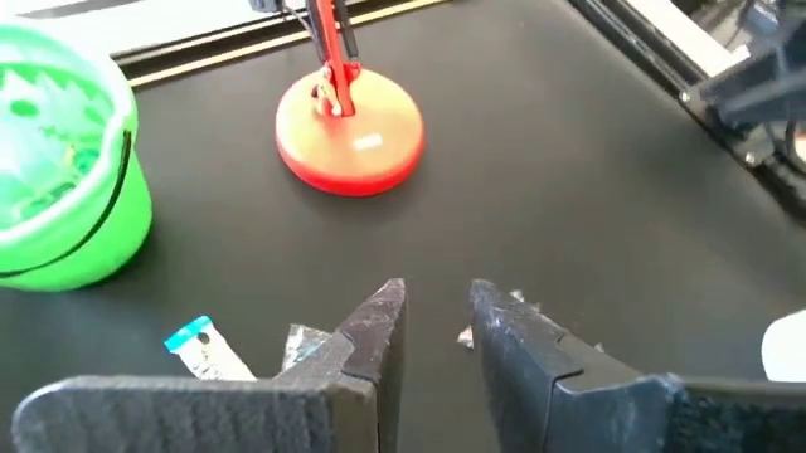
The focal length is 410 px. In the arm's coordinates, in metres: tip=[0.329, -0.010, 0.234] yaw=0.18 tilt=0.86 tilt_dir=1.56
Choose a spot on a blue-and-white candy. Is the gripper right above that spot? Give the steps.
Blue-and-white candy: pixel (200, 350)
Going straight down, the gripper lands at: (353, 397)
Offset right in the image ≈ -0.118 m
Offset up in the image ≈ 0.030 m
Image right, in the arm's axes = (cos(yaw), sin(yaw)) = (cos(0.18), sin(0.18)) = (0.984, 0.179)
Image up, in the arm's axes = (-sin(yaw), cos(yaw)) = (-0.179, 0.984)
Move = offset right × image right + offset up × image up = -0.118 × (0.984, 0.179) + 0.030 × (-0.179, 0.984) = (-0.121, 0.008) m
Goal = tip + move = (0.329, -0.010) + (-0.121, 0.008) = (0.208, -0.002) m
Distance to move = √((-0.121)² + 0.008²) = 0.121 m
Lined up (within 0.02 m)? 0.121 ≥ 0.02, so no
